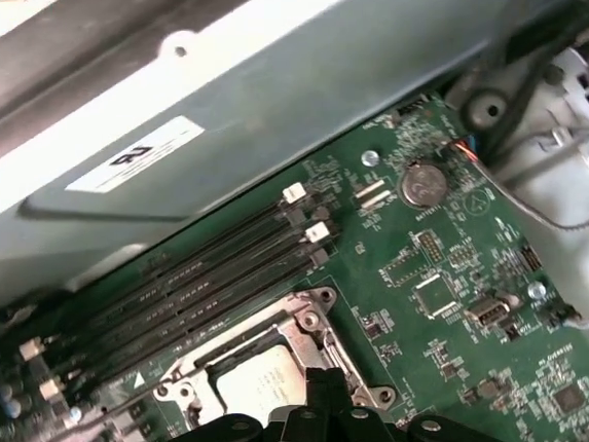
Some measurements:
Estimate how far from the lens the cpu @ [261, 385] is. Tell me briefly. Approximately 0.190 m.
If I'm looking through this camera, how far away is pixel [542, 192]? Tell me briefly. The camera is 0.207 m from pixel [542, 192].
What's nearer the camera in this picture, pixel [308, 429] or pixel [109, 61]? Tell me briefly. That's pixel [109, 61].
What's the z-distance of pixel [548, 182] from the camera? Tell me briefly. Approximately 0.207 m.
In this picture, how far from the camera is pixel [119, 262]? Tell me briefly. About 0.199 m.
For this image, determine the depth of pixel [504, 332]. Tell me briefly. The depth is 0.189 m.
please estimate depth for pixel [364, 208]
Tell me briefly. 0.197 m.
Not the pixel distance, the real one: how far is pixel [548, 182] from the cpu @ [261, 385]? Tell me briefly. Around 0.176 m.
